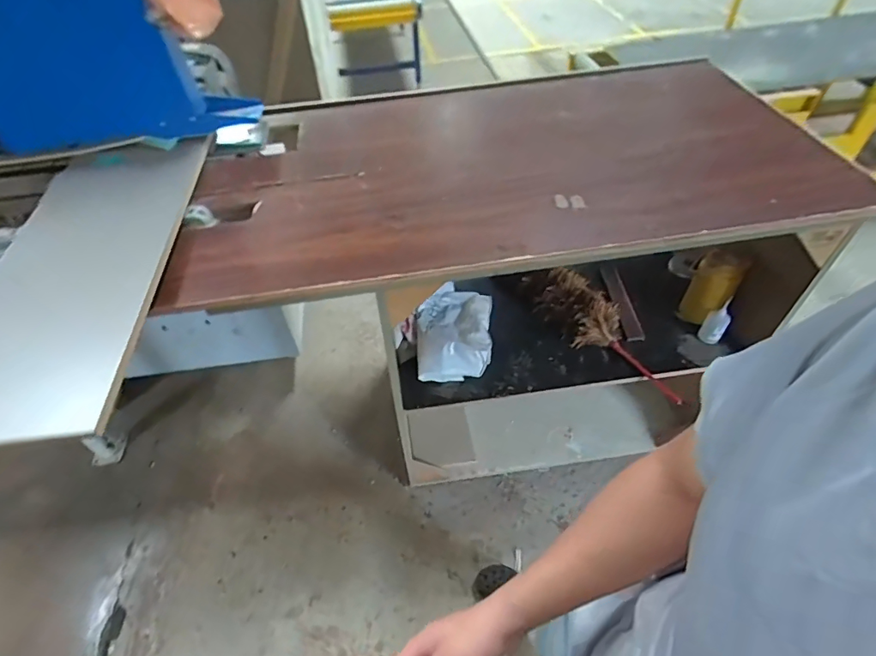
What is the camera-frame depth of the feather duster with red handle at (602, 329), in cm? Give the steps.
Opposite edges: (538, 271), (676, 404)
Actual size parallel to the image plane: about 49.3 cm
Size in pixels = sqrt((676 - 538)^2 + (404 - 271)^2) = 192 px
Focal length: about 480 px
Distance from the camera = focal length * actual size / size in pixels = 480 * 49.3 / 192 = 123.2 cm
